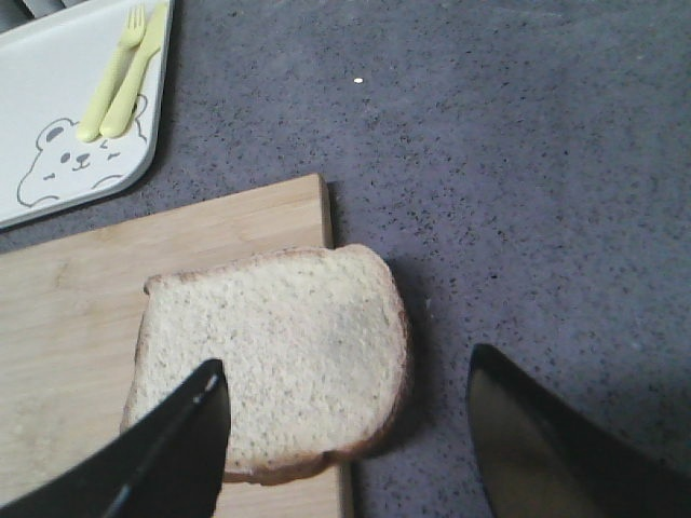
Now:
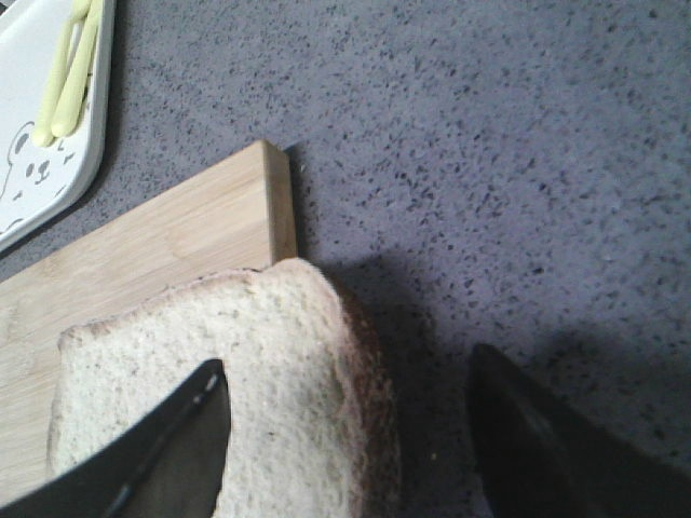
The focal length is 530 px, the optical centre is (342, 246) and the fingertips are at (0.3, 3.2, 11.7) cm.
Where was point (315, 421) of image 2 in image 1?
[370, 335]
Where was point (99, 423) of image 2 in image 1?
[190, 338]
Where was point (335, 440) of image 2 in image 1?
[384, 345]
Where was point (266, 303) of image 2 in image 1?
[336, 269]
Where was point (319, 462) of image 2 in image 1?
[373, 355]
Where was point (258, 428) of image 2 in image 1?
[330, 339]
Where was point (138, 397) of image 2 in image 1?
[228, 321]
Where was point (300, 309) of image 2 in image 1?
[361, 273]
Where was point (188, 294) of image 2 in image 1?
[273, 259]
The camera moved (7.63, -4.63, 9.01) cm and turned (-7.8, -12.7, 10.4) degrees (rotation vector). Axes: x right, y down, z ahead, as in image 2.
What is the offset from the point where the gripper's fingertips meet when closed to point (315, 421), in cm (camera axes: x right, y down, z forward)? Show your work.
Same point in image 1: (370, 335)
Lens distortion: small
With the camera's turn undone = (370, 335) rotated by (7.8, 12.7, -10.4) degrees = (499, 247)
Disparity in x = 499 - 315 = 184 px
Pixels from centre = 499 - 342 = 157 px
Depth = (focal length · move right - pixels from centre · move ahead) / disparity = (530 · 7.63 - 157 · 9.01) / 184 = (4043.9 - 1414.57) / 184 = 2629.33 / 184 = 14.3 cm
Right of the camera = (x - centre x) · depth / focal length = (315 - 342) · 14.3 / 530 = -0.7 cm
Down from the camera = (y - centre y) · depth / focal length = (421 - 246) · 14.3 / 530 = 4.7 cm
From the fingertips = (right, down, depth) - fingertips = (-0.7, 4.7, 14.3) - (0.3, 3.2, 11.7) = (-1.0, 1.5, 2.6) cm
Would closing now pinch that exact spot? no
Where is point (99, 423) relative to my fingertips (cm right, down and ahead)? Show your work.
Same point in image 1: (190, 338)
Lens distortion: small
With the camera's turn undone = (190, 338) rotated by (7.8, 12.7, -10.4) degrees = (324, 277)
Disparity in x = 324 - 99 = 225 px
Pixels from centre = 324 - 342 = -18 px
Depth = (focal length · move right - pixels from centre · move ahead) / disparity = (530 · 7.63 - (-18) · 9.01) / 225 = (4043.9 - (-162.18)) / 225 = 4206.08 / 225 = 18.7 cm
Right of the camera ≈ -8.4 cm
Down from the camera ≈ 6.2 cm
From the fingertips = (right, down, depth) - fingertips = (-8.4, 6.2, 18.7) - (0.3, 3.2, 11.7) = (-8.7, 3.0, 7.0) cm
Would closing now pinch that exact spot? no
